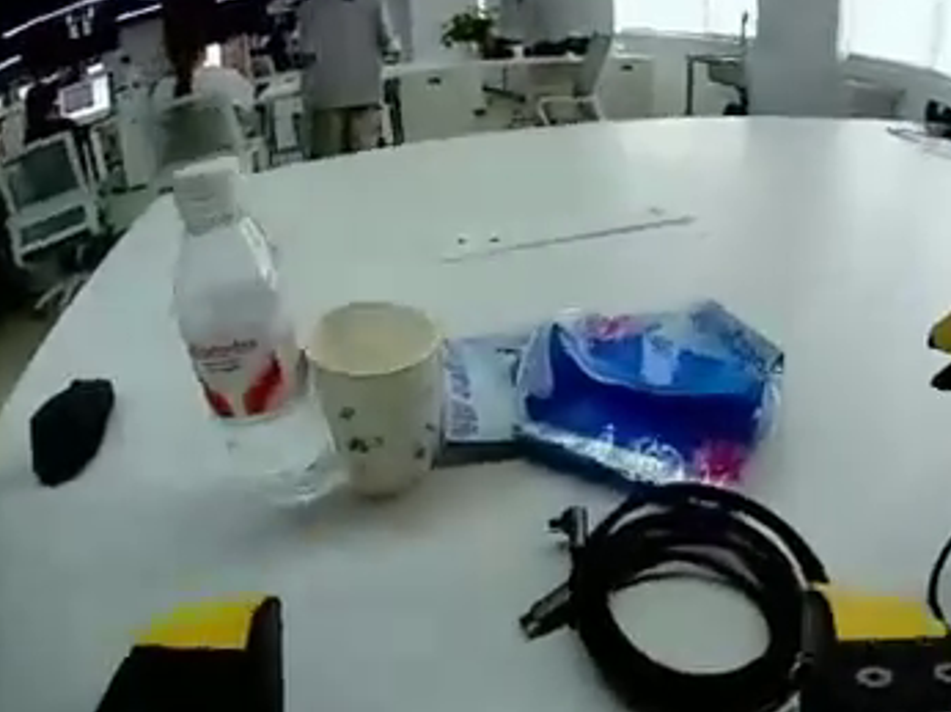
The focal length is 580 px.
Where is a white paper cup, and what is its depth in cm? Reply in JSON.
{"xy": [375, 350], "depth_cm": 28.9}
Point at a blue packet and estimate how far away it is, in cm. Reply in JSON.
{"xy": [639, 397], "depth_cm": 30.2}
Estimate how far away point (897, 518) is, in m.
0.252
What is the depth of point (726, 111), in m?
3.023
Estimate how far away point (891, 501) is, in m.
0.263
